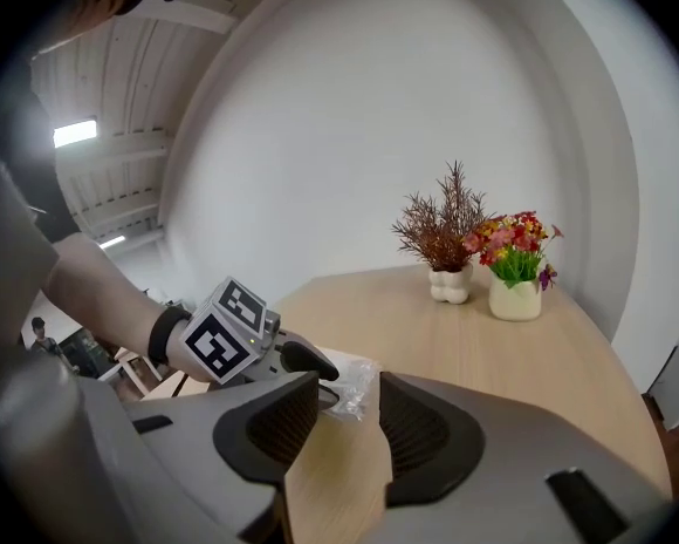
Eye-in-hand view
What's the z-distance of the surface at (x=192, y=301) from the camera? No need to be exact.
336 cm.
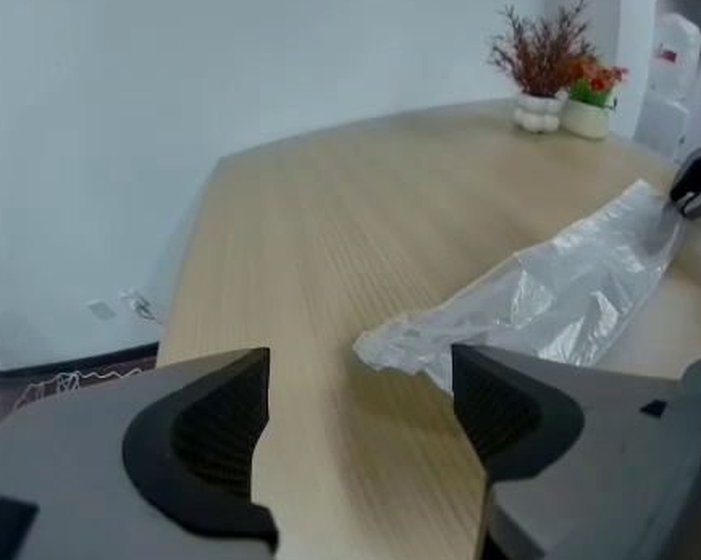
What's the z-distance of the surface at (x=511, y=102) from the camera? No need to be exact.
58 cm.
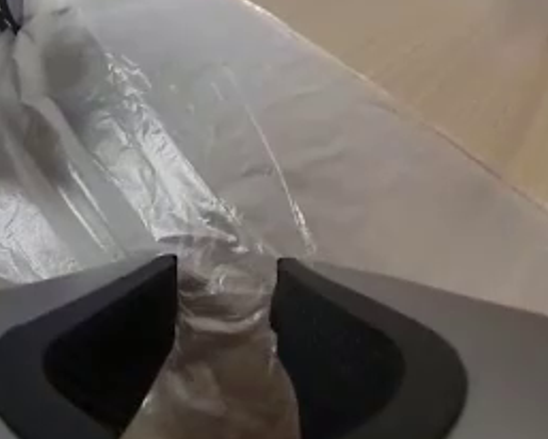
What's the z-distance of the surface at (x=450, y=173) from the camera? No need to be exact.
15 cm.
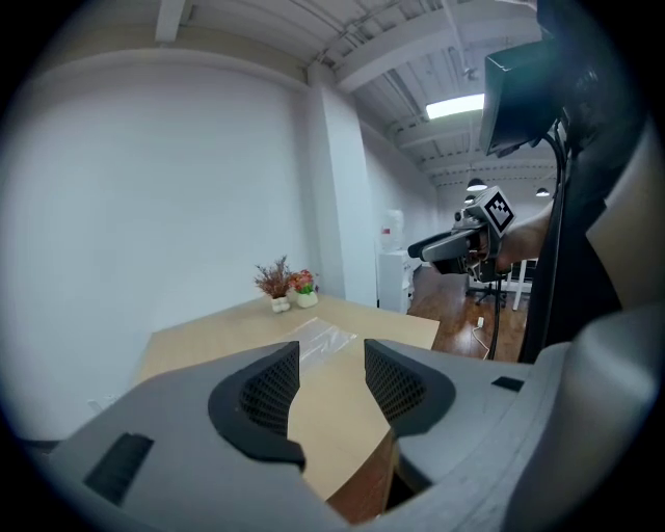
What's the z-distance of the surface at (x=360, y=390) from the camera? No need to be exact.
32 cm.
